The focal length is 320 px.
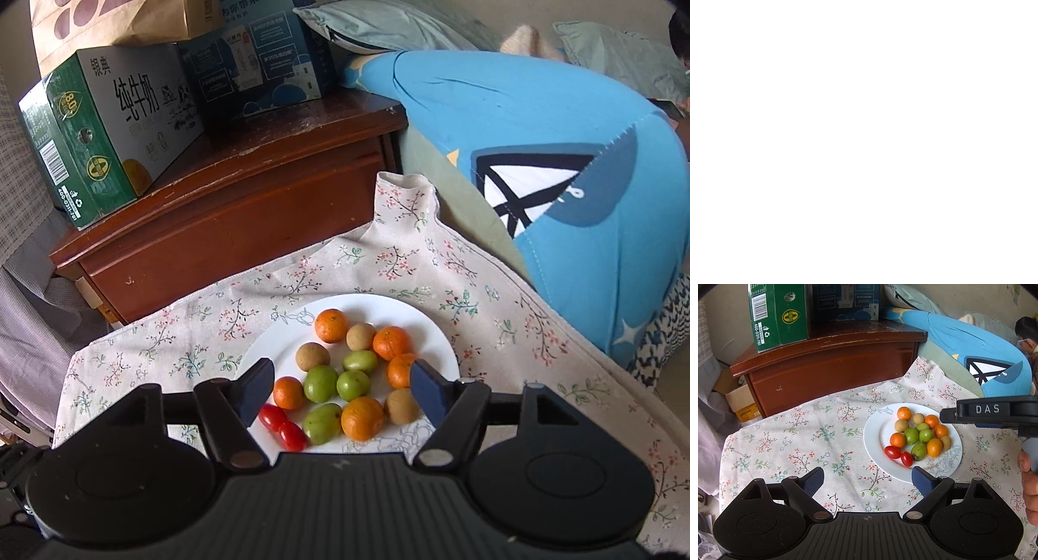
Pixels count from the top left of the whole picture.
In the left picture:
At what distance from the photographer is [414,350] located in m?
0.278

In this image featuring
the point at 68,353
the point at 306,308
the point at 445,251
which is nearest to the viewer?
the point at 445,251

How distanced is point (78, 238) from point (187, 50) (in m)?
0.381

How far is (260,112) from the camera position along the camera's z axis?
48.7 cm

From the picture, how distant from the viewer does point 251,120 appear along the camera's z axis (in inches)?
18.17

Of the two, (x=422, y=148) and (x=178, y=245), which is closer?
(x=422, y=148)

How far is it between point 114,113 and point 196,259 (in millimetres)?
218

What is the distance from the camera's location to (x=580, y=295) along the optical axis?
0.496 feet

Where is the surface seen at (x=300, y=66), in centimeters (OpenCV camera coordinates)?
(-6.3, -35.5, 41.6)

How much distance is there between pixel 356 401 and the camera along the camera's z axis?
232mm

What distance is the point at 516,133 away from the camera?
0.158 m

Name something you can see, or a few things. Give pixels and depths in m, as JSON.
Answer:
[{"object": "dark blue box", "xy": [262, 59], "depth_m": 0.414}, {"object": "brown wooden cabinet", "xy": [242, 194], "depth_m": 0.348}]

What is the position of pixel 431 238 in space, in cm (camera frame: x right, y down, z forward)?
(9.8, -5.6, 33.4)

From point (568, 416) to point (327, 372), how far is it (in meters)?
0.213

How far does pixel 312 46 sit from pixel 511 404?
21.07 inches

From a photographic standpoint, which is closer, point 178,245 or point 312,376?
point 312,376

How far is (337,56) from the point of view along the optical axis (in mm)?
461

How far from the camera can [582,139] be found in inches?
4.41
